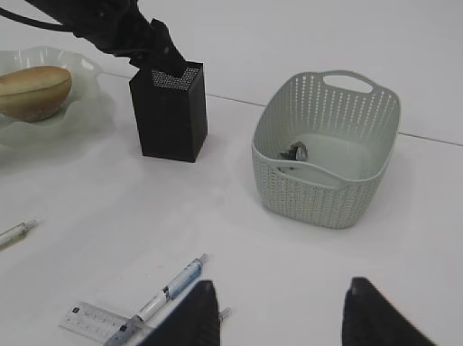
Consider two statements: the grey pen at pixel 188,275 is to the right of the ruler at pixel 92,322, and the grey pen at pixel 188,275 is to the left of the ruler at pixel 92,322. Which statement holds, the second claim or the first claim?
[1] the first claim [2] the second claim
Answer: 1
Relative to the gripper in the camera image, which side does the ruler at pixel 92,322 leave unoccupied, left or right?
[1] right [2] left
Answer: 1
